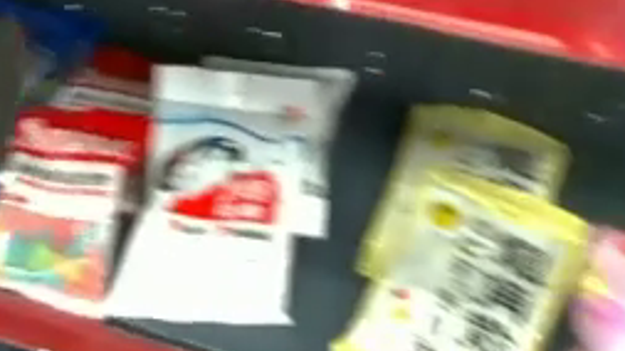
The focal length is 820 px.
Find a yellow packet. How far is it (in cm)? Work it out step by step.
Position in the image: (460, 307)
Edges: (393, 255), (550, 334)
Size in the image = √((550 - 393)² + (334 - 255)²) = 176 px
Actual size ≈ 12.3 cm
Distance = focal length · actual size / size in the image = 820 · 12.3 / 176 = 57.3 cm
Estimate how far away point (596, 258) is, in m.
0.457
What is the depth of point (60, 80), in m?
0.777
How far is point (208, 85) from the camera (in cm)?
70.0
